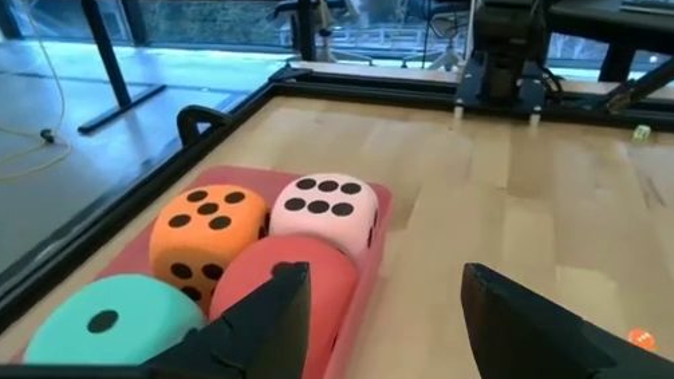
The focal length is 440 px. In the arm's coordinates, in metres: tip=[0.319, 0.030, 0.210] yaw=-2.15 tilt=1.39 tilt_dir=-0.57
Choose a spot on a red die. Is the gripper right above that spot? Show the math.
Red die: at (334, 287)
Where the gripper would land: below the picture
Offset right in the picture ≈ -0.017 m
Offset up in the picture ≈ 0.114 m
Picture right, in the arm's axes = (cos(yaw), sin(yaw)) = (cos(-2.15), sin(-2.15)) = (-0.547, -0.837)
Picture up, in the arm's axes = (-sin(yaw), cos(yaw)) = (0.837, -0.547)
Move = offset right × picture right + offset up × picture up = -0.017 × (-0.547, -0.837) + 0.114 × (0.837, -0.547) = (0.105, -0.048) m
Target = tip + move = (0.319, 0.030) + (0.105, -0.048) = (0.424, -0.018) m
Length of the move = √(0.105² + (-0.048)²) = 0.115 m
Lined up (within 0.02 m)? 0.115 ≥ 0.02, so no
